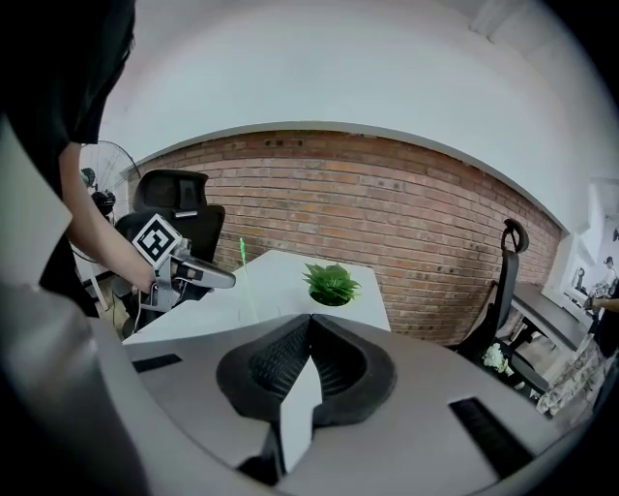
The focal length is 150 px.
### Say the depth of the surface at (311, 251). Use m. Number only.
0.854

### Guess how far the surface at (338, 168) is from the lens. Use m. Number only.
0.709

### Report the depth value at the surface at (392, 135). Use m. Number only.
0.541

### What distance is there between the surface at (311, 251) and the surface at (350, 306)? Use m. Number only.
0.452

### Need depth of the surface at (379, 208) from the camera. Use m. Number only.
0.724

### Need to know the nearer one: the surface at (350, 238) or the surface at (286, 121).
surface at (286, 121)

### Estimate the distance from the camera to the surface at (350, 306). Use m. Number only.
0.453

### Checking: how far is the surface at (338, 168) from the surface at (392, 135)? Use m. Number only.
0.312

